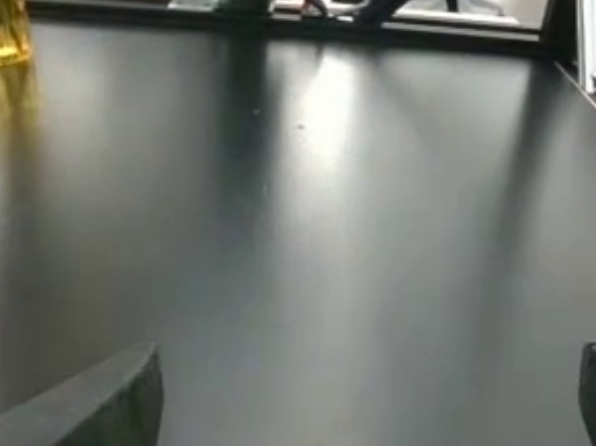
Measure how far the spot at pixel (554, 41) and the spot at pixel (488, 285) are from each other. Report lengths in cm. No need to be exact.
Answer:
49 cm.
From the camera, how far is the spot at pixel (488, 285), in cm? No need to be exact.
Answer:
37 cm.
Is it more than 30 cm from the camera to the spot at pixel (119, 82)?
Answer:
Yep.
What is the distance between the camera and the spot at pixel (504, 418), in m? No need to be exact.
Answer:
0.28 m.
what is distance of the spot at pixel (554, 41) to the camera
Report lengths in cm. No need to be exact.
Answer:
75 cm.
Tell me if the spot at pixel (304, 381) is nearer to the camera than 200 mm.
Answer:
Nope.
